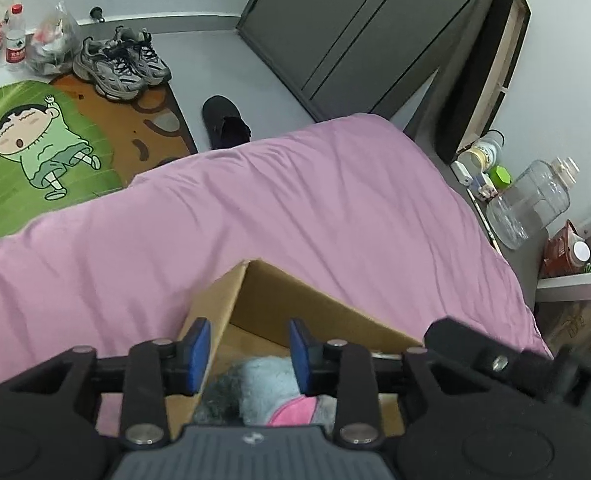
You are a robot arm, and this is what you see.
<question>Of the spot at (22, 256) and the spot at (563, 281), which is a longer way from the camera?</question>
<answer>The spot at (563, 281).</answer>
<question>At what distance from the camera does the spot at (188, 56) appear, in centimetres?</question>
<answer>117.3 centimeters.</answer>
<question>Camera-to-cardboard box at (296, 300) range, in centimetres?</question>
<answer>24.4 centimeters.</answer>
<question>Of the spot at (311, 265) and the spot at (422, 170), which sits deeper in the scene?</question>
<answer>The spot at (422, 170).</answer>
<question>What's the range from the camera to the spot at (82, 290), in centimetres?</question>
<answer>24.1 centimeters.</answer>
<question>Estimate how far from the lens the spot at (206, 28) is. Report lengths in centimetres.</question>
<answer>129.1 centimeters.</answer>
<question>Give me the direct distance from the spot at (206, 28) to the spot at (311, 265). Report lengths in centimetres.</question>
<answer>133.8 centimeters.</answer>
